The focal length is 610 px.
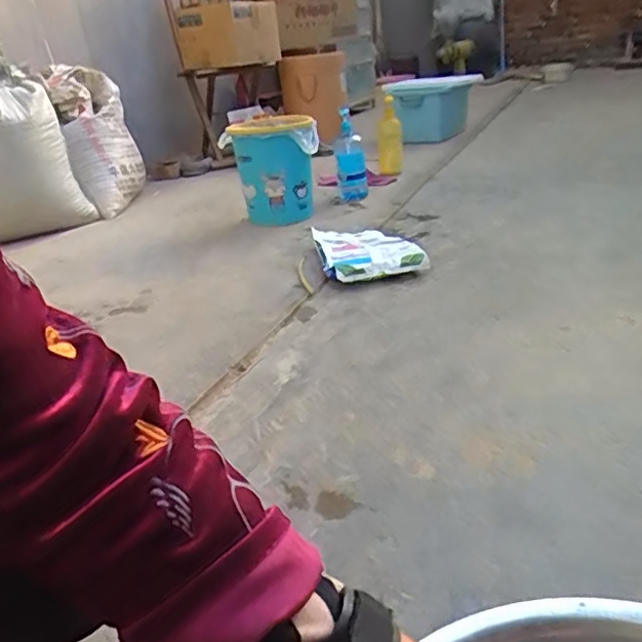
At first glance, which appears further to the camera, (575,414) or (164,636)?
(575,414)

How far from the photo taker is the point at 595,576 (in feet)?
1.920

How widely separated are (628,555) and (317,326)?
0.662m

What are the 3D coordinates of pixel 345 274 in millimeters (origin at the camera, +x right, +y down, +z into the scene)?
(53, -102, 1319)

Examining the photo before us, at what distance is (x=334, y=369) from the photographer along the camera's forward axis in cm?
99.5

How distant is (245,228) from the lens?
6.052 feet

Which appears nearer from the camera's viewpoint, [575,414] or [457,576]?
[457,576]

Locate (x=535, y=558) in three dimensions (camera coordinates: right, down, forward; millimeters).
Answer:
(216, 239, 609)

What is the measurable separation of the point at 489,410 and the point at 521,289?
0.440 metres

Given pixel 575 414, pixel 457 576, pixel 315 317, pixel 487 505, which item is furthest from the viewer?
pixel 315 317

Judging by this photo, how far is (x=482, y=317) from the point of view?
3.725 feet

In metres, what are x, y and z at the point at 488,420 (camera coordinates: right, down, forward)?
(0.228, 0.136, 0.823)

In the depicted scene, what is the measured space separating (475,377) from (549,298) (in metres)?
0.296

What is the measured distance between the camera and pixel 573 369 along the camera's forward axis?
927 mm

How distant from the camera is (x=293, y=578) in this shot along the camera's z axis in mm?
276

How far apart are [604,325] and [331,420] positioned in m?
0.567

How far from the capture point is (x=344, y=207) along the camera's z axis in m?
2.001

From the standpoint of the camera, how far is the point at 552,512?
26.25 inches

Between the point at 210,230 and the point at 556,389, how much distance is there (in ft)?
4.192

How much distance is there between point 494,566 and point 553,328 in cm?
57.8

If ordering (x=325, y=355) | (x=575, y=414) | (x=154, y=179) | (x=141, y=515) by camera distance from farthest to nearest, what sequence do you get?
1. (x=154, y=179)
2. (x=325, y=355)
3. (x=575, y=414)
4. (x=141, y=515)

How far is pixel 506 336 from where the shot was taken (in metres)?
1.047
